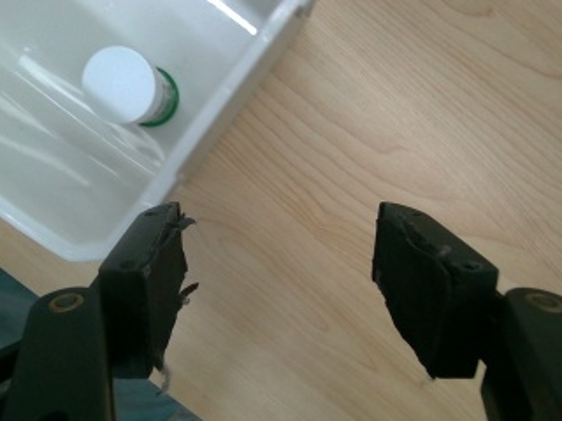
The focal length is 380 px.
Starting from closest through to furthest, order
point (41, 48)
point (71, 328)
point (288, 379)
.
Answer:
point (71, 328) → point (41, 48) → point (288, 379)

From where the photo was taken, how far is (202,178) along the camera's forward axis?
0.860 ft

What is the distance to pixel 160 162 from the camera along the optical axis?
0.257 meters

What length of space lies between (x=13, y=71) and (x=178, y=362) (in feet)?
0.786

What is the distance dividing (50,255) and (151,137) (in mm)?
120

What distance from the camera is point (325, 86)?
0.252 metres

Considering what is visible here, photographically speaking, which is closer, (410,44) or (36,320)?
(36,320)

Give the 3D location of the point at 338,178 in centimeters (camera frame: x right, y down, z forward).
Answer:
(3.8, -2.2, 26.4)

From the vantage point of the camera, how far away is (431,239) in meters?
0.082

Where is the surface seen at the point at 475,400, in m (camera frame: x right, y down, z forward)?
(0.145, 0.144, 0.299)

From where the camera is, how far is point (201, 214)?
267 millimetres

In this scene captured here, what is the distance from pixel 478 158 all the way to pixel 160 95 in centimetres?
20.7

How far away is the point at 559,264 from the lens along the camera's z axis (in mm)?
280

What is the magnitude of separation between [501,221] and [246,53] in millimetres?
225

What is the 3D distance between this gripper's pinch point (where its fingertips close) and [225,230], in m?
0.162

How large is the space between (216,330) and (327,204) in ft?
0.410

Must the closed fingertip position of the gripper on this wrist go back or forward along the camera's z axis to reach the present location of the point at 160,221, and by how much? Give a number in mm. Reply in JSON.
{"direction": "back", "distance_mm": 24}

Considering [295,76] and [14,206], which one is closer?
[14,206]

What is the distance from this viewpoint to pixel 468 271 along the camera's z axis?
0.232ft

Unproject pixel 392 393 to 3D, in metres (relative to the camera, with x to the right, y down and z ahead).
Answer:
(0.084, 0.139, 0.297)

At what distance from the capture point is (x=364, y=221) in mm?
271

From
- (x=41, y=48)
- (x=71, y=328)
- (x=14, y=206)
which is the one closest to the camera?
(x=71, y=328)

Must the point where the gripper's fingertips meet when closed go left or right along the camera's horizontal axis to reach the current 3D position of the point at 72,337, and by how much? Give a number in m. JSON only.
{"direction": "left", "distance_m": 0.031}

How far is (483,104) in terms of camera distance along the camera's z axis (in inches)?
10.14

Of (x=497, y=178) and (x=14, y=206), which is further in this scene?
(x=497, y=178)

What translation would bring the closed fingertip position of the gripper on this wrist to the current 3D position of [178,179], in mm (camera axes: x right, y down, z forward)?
(-38, -18, 30)

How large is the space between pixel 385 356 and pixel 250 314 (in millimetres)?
105
